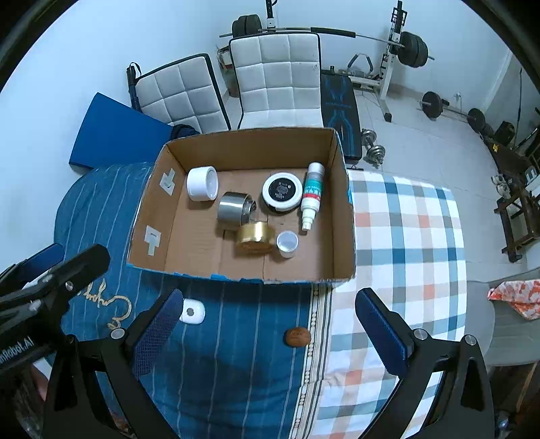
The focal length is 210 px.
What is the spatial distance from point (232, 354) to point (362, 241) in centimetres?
30.3

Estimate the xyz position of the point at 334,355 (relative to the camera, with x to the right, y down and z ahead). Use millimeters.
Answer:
(109, 208, 287)

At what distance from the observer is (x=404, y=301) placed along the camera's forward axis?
298 millimetres

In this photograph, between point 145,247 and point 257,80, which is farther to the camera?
point 257,80

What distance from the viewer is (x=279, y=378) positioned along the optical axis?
28.3 cm

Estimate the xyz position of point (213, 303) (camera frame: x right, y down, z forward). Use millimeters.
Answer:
(-96, 130, 343)

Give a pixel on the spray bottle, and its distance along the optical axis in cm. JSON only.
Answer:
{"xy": [312, 194], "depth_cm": 35.2}

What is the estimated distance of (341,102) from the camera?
1.226 metres

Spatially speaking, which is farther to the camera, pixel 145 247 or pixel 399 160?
pixel 399 160

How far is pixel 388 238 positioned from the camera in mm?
342

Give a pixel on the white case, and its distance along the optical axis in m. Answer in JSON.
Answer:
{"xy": [192, 311], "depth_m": 0.328}

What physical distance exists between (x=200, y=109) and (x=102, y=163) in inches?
19.06

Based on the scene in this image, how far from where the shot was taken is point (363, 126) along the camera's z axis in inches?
53.20

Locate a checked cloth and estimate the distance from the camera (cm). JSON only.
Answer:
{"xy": [405, 236], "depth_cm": 33.9}

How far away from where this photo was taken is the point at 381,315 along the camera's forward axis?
0.252ft

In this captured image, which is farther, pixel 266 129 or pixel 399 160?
pixel 399 160

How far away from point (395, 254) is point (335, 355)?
210 mm

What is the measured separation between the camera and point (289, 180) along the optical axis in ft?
1.213

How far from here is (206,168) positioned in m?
0.362

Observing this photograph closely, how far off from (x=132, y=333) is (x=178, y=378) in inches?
13.83
